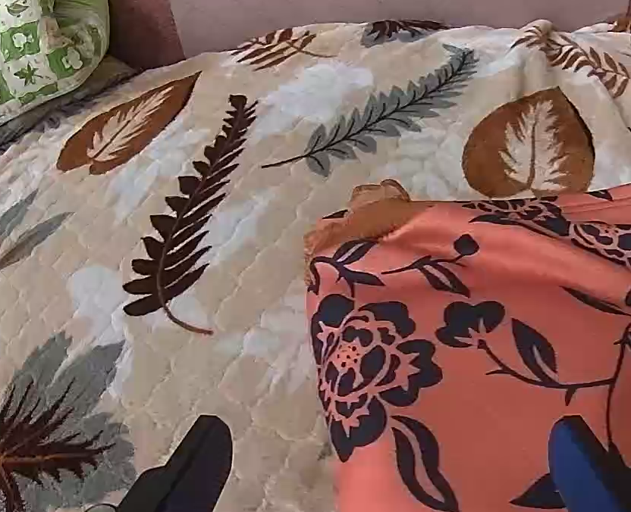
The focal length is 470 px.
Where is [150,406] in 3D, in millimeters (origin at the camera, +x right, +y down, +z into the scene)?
(-90, 77, 228)

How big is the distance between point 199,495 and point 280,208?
236 mm

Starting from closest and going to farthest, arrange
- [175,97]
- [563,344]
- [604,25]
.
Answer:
1. [563,344]
2. [175,97]
3. [604,25]

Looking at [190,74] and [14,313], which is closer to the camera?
[14,313]

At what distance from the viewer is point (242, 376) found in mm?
234

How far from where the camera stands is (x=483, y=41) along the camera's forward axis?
46.0cm

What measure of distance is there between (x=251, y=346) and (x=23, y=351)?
0.16 metres

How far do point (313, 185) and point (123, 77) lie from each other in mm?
326

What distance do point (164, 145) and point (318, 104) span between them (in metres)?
0.14

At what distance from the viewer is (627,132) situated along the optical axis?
1.080 feet

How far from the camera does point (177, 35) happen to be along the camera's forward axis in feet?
1.67

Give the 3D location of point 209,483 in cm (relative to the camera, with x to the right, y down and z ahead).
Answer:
(-2.6, 5.2, 9.8)

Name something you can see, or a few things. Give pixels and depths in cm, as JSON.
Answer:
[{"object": "leaf-print blanket", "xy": [102, 261], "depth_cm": 30.0}]

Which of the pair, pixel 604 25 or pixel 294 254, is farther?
pixel 604 25

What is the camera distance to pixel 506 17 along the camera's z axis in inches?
20.31

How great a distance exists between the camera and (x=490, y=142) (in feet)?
1.11

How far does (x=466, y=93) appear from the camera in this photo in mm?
384

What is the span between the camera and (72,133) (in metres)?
0.41
